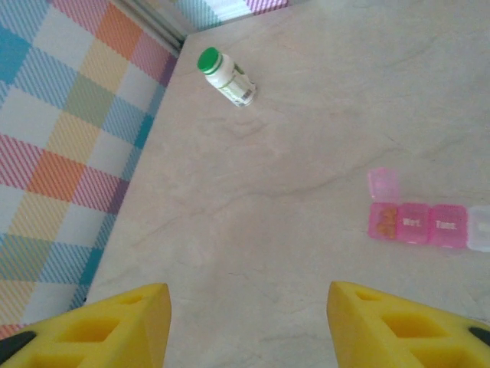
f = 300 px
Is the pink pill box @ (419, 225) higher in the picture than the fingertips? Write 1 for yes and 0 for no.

1.

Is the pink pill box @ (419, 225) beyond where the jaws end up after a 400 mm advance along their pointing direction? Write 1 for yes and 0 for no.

0

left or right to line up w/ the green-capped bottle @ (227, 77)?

Left.

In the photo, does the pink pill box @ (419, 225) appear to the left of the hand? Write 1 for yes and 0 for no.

0

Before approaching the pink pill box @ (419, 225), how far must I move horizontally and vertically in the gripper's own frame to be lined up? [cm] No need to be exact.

You'd move 17 cm right and 9 cm down.

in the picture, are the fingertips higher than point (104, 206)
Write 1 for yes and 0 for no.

0.

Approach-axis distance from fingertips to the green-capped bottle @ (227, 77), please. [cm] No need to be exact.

42 cm along the approach axis.

